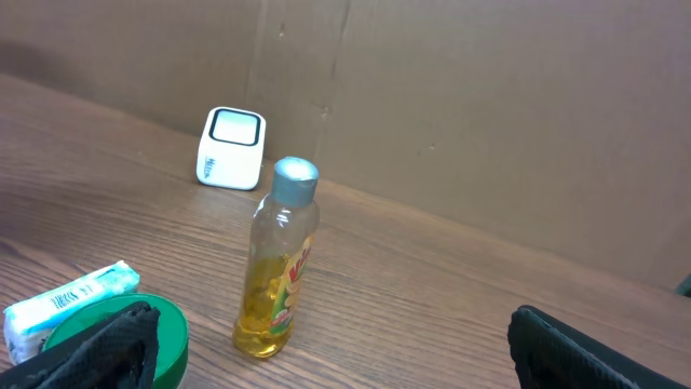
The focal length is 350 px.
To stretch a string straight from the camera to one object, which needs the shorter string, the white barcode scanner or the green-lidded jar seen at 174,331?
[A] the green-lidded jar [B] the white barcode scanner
A
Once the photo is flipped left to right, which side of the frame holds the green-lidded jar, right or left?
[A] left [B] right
B
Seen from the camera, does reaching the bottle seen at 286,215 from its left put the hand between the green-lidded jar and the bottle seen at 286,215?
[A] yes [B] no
A
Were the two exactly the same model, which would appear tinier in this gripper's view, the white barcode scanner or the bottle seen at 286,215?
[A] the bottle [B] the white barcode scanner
B
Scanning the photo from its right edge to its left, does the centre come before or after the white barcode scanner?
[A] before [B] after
A
